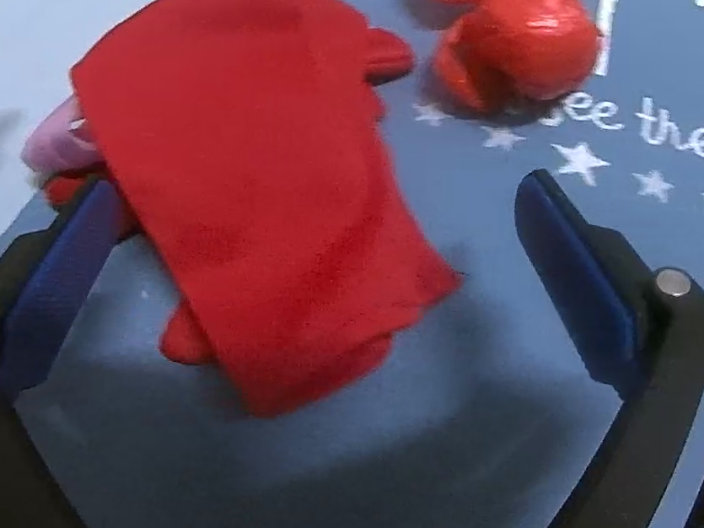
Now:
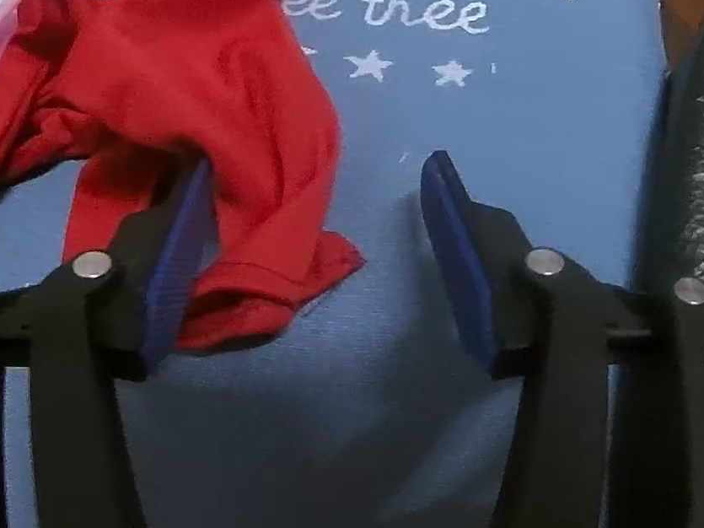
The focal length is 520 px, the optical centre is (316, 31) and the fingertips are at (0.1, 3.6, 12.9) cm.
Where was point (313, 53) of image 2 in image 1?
[604, 165]
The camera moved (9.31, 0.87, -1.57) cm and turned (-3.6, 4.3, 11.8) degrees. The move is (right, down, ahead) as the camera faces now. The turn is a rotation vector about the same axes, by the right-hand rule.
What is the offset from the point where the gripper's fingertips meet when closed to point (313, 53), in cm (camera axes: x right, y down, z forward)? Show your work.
In image 1: (604, 165)
Lens distortion: too large to triangulate
Depth ~ 17.7 cm
Right of the camera = (x - centre x) * depth / focal length = (313 - 316) * 17.7 / 520 = -0.1 cm
Down from the camera = (y - centre y) * depth / focal length = (53 - 31) * 17.7 / 520 = 0.7 cm
From the fingertips = (right, down, depth) - fingertips = (-0.1, 0.7, 17.7) - (0.1, 3.6, 12.9) = (-0.2, -2.9, 4.8) cm
Would closing now pinch that exact spot? no
